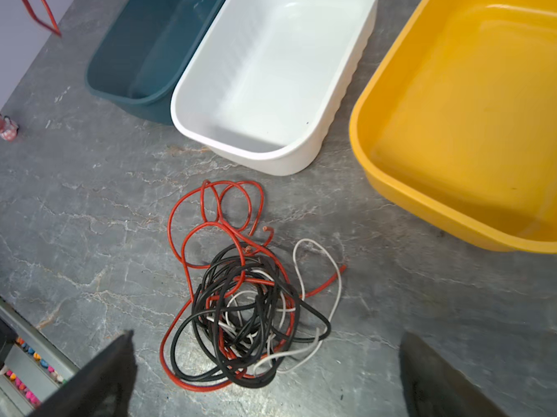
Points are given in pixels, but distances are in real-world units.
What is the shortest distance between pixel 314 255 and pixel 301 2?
30.0 centimetres

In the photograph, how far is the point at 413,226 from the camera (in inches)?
9.59

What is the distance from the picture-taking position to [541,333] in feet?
0.667

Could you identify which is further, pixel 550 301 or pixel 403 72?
pixel 403 72

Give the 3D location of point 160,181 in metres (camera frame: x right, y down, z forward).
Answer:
(-0.146, -0.032, 0.336)

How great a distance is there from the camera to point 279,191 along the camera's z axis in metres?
0.288

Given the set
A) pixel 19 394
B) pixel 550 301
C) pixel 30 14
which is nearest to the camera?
pixel 550 301

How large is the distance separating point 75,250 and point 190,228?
0.548ft

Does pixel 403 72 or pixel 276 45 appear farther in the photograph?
pixel 276 45

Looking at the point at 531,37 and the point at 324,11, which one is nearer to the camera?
the point at 531,37

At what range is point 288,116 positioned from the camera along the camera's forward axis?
0.308m

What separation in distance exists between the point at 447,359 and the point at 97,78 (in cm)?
46.8

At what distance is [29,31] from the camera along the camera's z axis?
53.7cm

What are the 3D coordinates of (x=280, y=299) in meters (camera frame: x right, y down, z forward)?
(0.002, 0.074, 0.249)

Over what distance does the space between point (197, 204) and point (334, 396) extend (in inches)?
8.36

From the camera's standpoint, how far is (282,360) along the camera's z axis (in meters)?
0.242

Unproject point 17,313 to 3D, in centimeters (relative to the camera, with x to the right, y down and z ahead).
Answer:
(-33.2, 12.3, 34.5)

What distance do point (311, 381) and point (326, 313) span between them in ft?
0.163

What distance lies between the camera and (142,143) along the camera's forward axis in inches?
14.40

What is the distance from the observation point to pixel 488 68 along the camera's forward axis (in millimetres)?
259

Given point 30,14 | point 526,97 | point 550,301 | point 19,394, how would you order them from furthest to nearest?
point 30,14
point 19,394
point 526,97
point 550,301

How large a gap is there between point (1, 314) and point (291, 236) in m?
0.388

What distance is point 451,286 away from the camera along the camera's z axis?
0.224m
